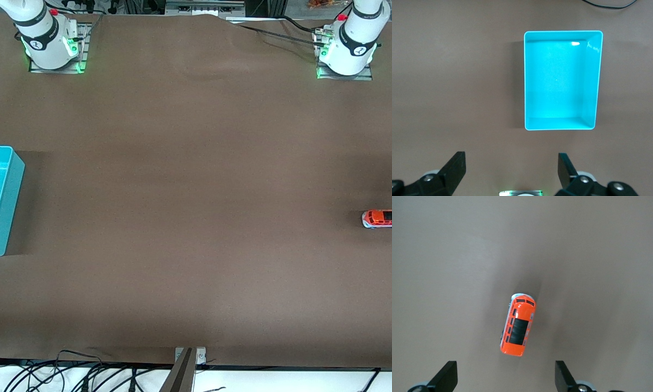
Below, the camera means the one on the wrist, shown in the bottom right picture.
Does the end effector need a leftward or rightward shift to align with the bus located at (519, 330)?
right
